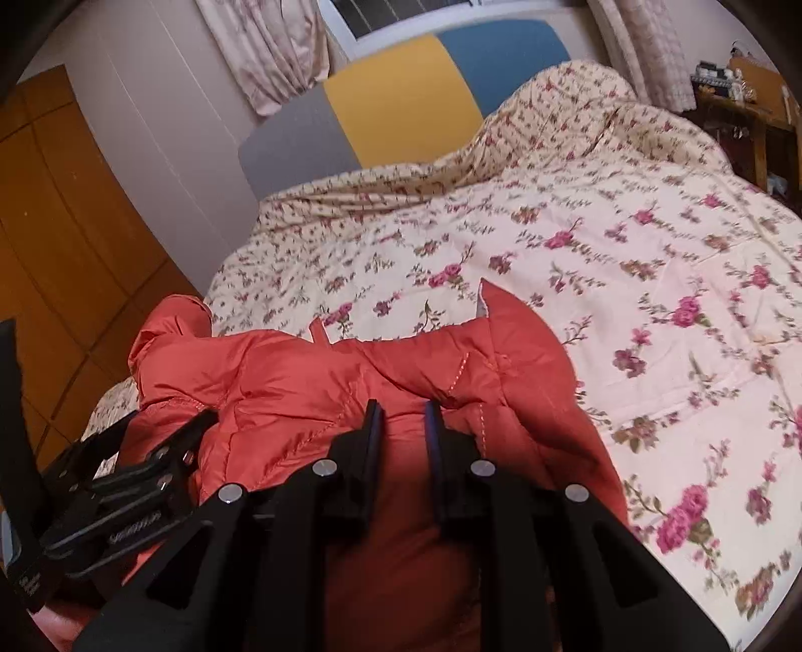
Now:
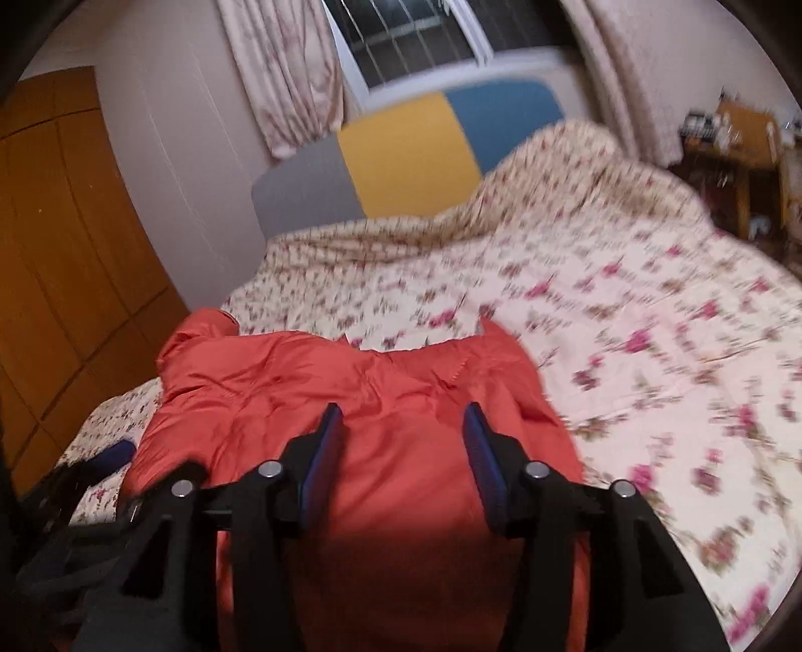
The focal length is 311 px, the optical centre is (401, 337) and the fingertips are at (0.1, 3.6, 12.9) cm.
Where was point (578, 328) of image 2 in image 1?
[616, 289]
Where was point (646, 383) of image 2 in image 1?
[700, 370]
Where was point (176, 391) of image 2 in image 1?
[147, 402]
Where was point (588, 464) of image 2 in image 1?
[632, 484]
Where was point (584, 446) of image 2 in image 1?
[629, 458]
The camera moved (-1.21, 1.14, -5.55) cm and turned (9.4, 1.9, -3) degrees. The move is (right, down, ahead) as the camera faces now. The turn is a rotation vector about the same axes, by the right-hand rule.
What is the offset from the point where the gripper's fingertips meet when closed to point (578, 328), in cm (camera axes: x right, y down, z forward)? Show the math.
In image 1: (616, 289)
Lens distortion: too large to triangulate
Estimated depth ≈ 23.3 cm
Right of the camera ≈ 15.1 cm
Down from the camera ≈ -0.7 cm
From the fingertips = (right, down, depth) - fingertips = (15.1, -0.7, 23.3) - (0.1, 3.6, 12.9) = (15.0, -4.3, 10.4) cm
Would the fingertips close on that exact spot? no
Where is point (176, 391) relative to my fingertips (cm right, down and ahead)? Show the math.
In image 1: (147, 402)
Lens distortion: too large to triangulate
Estimated depth ≈ 17.4 cm
Right of the camera ≈ -15.8 cm
Down from the camera ≈ 3.9 cm
From the fingertips = (right, down, depth) - fingertips = (-15.8, 3.9, 17.4) - (0.1, 3.6, 12.9) = (-15.9, 0.3, 4.5) cm
Would the fingertips close on that exact spot? no
